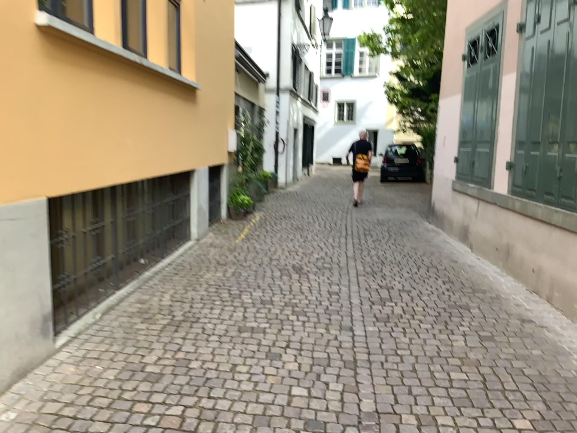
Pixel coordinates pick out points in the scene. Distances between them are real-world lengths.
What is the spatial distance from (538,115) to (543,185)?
0.68 metres

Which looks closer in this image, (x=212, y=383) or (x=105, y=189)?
(x=212, y=383)

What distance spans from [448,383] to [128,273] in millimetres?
2907

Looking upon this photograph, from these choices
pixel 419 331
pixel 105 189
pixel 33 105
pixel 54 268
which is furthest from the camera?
pixel 105 189

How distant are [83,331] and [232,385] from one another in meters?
1.33

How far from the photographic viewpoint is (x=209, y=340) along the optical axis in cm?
340

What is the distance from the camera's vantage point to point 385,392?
282cm

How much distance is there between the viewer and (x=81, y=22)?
3.35 m

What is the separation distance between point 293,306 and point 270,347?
0.84 m

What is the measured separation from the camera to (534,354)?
3271 mm

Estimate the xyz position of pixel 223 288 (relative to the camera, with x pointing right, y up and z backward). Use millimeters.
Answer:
(-572, -679, -4535)

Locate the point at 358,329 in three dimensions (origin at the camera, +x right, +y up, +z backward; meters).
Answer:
(0.58, -0.87, -3.71)

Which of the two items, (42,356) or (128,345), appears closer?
(42,356)

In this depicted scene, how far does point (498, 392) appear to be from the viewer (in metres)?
2.79

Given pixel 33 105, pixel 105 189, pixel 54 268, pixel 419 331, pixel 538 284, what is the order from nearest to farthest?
1. pixel 33 105
2. pixel 54 268
3. pixel 419 331
4. pixel 105 189
5. pixel 538 284

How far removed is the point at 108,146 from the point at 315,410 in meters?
2.53

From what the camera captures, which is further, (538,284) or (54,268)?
(538,284)

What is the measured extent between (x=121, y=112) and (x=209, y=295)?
5.74 feet

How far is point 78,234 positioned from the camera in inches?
140

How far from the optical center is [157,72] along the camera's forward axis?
15.7ft

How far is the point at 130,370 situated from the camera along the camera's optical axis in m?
2.94

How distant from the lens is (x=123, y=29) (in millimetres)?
4105

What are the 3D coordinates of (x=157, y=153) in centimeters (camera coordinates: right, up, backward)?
(-129, 65, -490)
